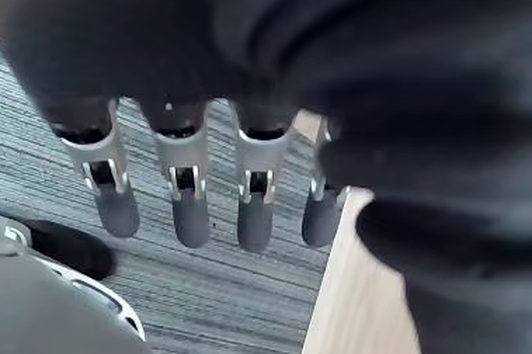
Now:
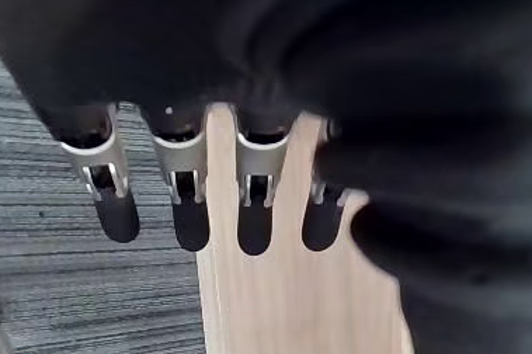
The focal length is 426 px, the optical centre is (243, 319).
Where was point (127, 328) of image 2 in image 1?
[239, 339]
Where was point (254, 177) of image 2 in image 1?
on the gripper
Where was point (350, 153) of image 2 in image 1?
on the gripper
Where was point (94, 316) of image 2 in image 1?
[220, 321]
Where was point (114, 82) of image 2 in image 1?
on the gripper
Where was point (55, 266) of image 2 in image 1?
[208, 269]
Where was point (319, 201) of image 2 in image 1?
on the gripper
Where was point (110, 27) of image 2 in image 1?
on the gripper
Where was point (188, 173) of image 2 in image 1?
on the gripper
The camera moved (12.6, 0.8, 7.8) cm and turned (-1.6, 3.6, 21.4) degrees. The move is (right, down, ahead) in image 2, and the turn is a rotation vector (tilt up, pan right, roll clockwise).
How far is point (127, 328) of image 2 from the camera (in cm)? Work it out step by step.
In image 1: (239, 339)
Lens distortion: small
Corrected for the turn = (239, 339) rotated by (1.6, -3.6, -21.4) degrees = (218, 332)
Disparity in x = 218 - 127 = 91 px
Pixels from centre = 218 - 243 = -25 px
Depth = (focal length * move right - pixels from centre * move ahead) / disparity = (426 * 12.6 - (-25) * 7.8) / 91 = (5367.6 - (-195)) / 91 = 5562.6 / 91 = 61.1 cm
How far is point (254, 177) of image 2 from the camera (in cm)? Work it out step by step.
In image 1: it moves with the camera, so can't triangulate
Estimated depth ≈ 14.6 cm
